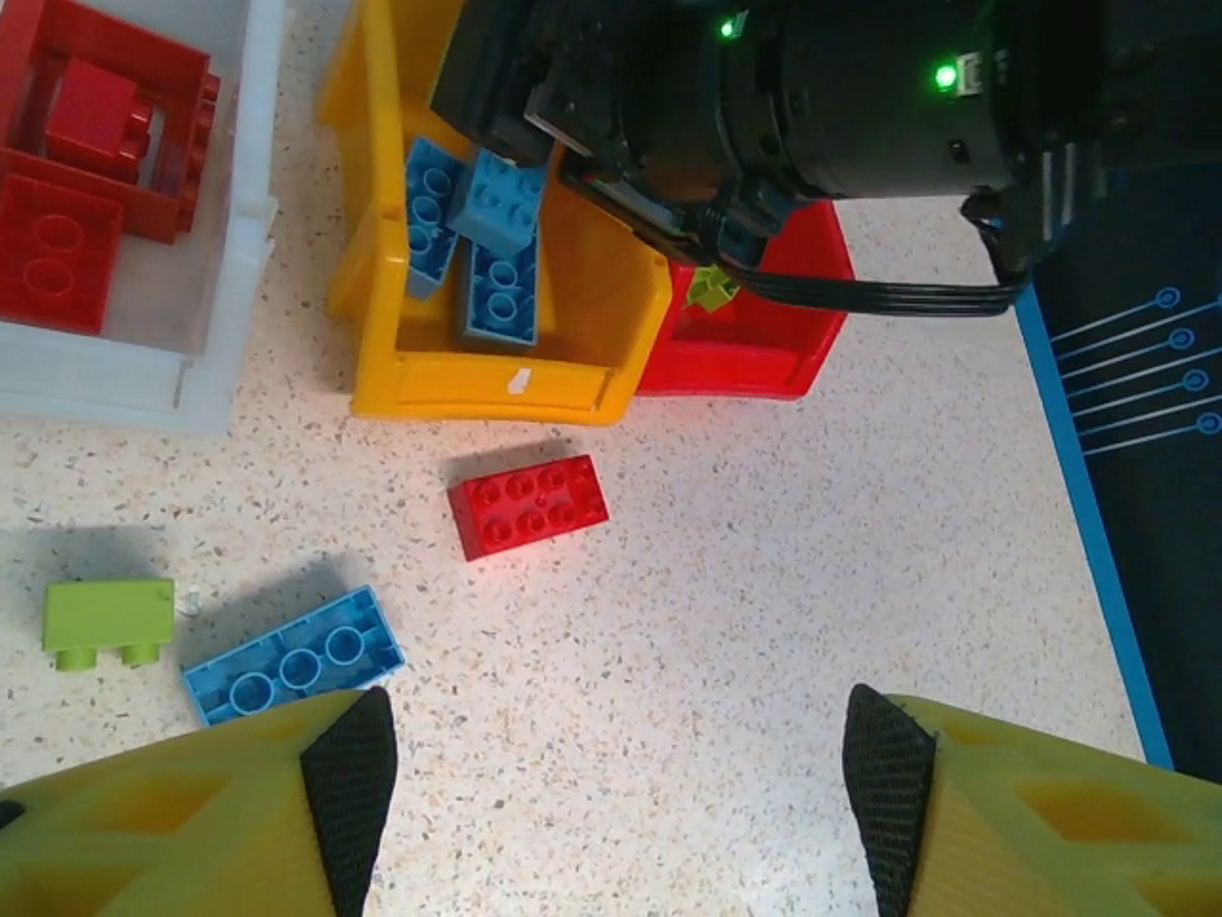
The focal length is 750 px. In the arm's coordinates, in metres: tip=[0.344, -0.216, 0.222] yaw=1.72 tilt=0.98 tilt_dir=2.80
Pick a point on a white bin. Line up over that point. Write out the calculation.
White bin: pixel (134, 373)
Going straight down, the gripper lands at: (275, 722)
Gap right in the picture ~ -0.064 m
Gap up in the picture ~ 0.099 m
Picture right, in the arm's axes = (cos(yaw), sin(yaw)) = (cos(1.72), sin(1.72)) = (-0.149, 0.989)
Picture up, in the arm's axes = (-sin(yaw), cos(yaw)) = (-0.989, -0.149)
Move = gap right * picture right + gap up * picture up = -0.064 * (-0.149, 0.989) + 0.099 * (-0.989, -0.149) = (-0.088, -0.078) m
Target = tip + move = (0.344, -0.216) + (-0.088, -0.078) = (0.256, -0.294) m
Length of the move = sqrt((-0.088)**2 + (-0.078)**2) = 0.118 m
Lined up already (within 0.02 m)? 0.118 >= 0.02, so no
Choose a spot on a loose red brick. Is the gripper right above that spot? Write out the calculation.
Loose red brick: pixel (529, 505)
Going straight down, the gripper lands at: (275, 722)
Gap right in the picture ~ 0.084 m
Gap up in the picture ~ 0.087 m
Picture right, in the arm's axes = (cos(yaw), sin(yaw)) = (cos(1.72), sin(1.72)) = (-0.149, 0.989)
Picture up, in the arm's axes = (-sin(yaw), cos(yaw)) = (-0.989, -0.149)
Move = gap right * picture right + gap up * picture up = 0.084 * (-0.149, 0.989) + 0.087 * (-0.989, -0.149) = (-0.099, 0.070) m
Target = tip + move = (0.344, -0.216) + (-0.099, 0.070) = (0.245, -0.146) m
Length of the move = sqrt((-0.099)**2 + 0.070**2) = 0.121 m
Lined up (within 0.02 m)? 0.121 >= 0.02, so no
